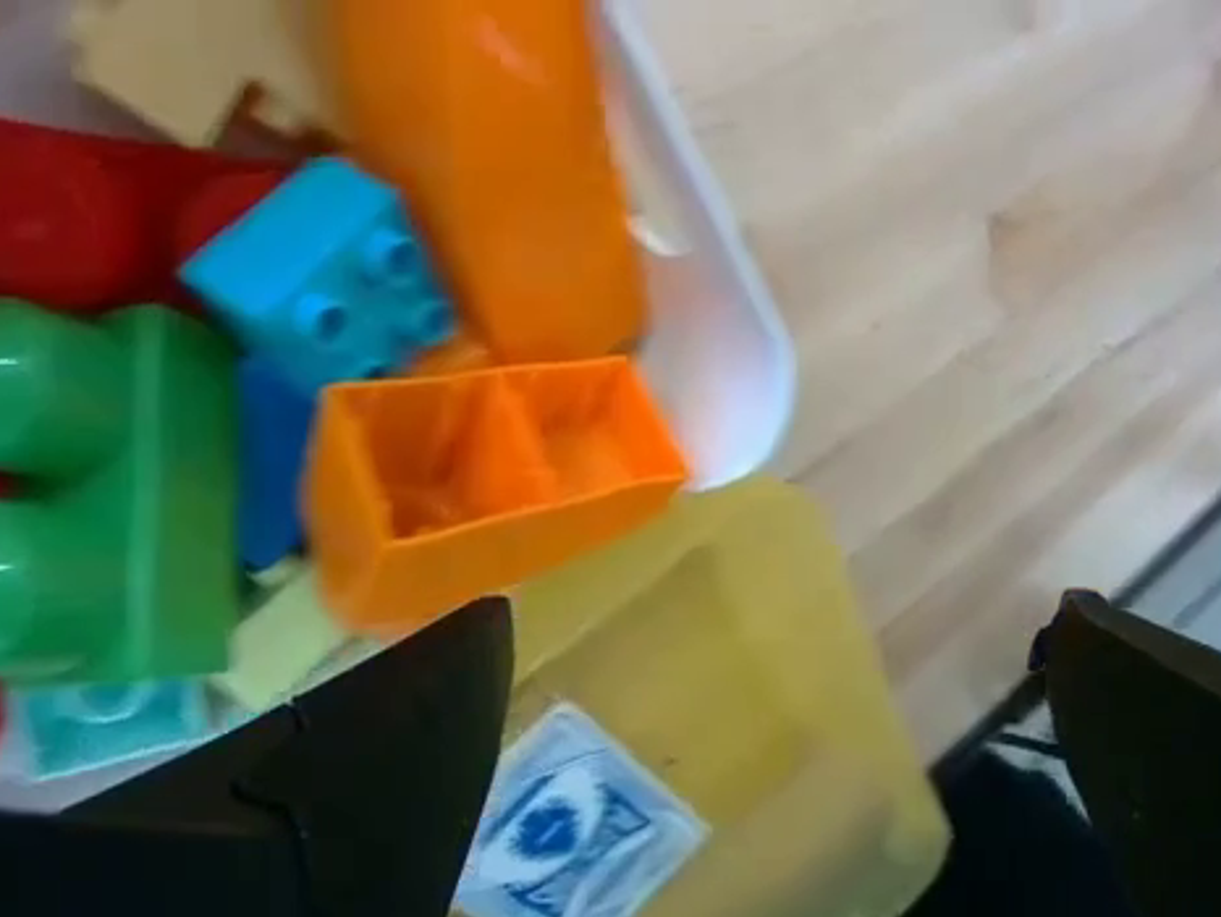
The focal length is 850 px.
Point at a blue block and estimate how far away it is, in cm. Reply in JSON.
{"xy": [313, 273], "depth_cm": 13.6}
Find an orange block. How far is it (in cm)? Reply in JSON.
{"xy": [488, 470], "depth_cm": 16.7}
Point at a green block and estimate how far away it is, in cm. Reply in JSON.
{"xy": [64, 585], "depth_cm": 13.0}
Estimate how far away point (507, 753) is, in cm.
24.2
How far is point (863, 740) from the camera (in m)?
0.290
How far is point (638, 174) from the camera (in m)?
0.159
